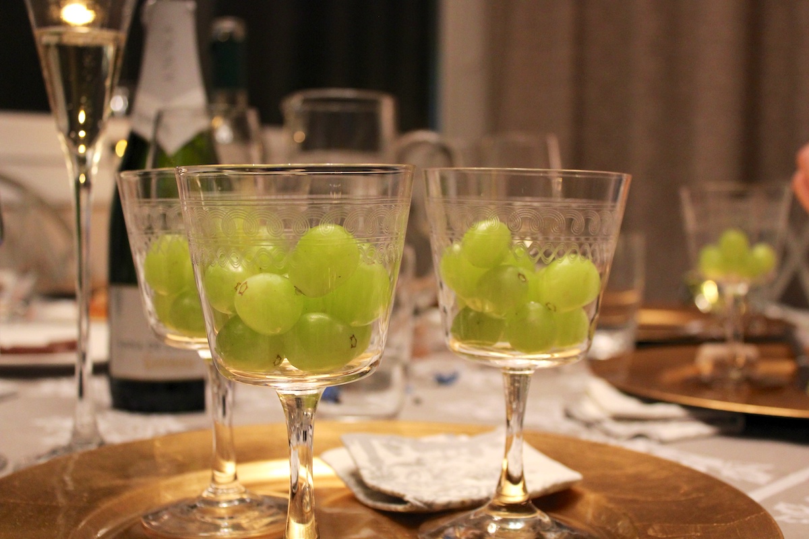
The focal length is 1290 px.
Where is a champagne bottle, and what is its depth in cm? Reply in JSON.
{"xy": [229, 62], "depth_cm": 106.8}
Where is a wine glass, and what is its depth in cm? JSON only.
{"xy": [735, 255], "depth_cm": 85.9}
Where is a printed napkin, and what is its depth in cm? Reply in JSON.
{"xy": [437, 470], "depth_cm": 64.1}
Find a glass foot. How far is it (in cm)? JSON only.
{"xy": [61, 452], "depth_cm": 70.8}
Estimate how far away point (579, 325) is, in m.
0.601
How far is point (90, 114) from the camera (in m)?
0.721
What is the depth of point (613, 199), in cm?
61.0
